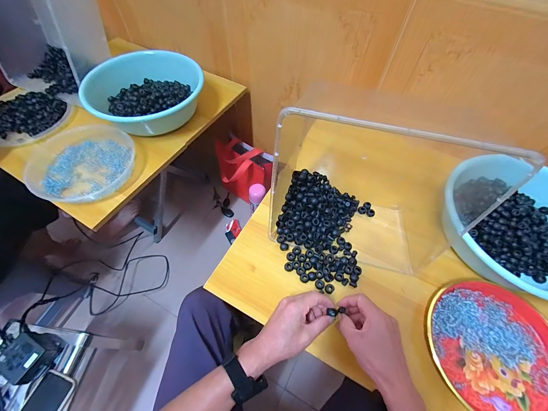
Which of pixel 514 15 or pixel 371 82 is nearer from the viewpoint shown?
pixel 514 15

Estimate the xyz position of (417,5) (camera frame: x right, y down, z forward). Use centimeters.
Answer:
(25.9, -36.0, 44.2)

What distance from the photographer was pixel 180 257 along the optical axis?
974 mm

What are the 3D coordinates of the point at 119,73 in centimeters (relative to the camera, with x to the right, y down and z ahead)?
(-40.3, -34.3, 64.0)

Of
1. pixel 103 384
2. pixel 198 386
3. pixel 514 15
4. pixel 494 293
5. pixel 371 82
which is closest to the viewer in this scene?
pixel 198 386

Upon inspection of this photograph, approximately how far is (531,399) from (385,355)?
27.2 centimetres

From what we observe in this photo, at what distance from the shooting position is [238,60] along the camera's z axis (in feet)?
2.314

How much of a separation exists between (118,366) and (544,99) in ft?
4.061

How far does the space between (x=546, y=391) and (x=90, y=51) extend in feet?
3.721

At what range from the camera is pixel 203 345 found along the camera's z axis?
0.519 m

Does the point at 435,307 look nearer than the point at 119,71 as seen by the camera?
Yes

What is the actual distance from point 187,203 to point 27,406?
76.0 centimetres

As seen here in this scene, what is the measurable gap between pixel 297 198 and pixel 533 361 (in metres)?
0.474

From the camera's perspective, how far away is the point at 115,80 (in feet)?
2.108

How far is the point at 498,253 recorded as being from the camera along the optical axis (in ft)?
1.599

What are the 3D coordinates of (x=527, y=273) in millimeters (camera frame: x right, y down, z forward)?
(487, 131, 472)

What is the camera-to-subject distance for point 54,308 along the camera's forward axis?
0.760 meters

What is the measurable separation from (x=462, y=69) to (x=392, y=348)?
525 mm

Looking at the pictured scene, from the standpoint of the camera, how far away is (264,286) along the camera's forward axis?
472 millimetres

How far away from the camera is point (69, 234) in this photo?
0.974m

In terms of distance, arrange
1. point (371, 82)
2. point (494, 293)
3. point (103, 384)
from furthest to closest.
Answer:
point (103, 384)
point (371, 82)
point (494, 293)

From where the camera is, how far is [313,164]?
66.8cm

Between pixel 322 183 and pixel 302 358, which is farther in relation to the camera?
pixel 302 358
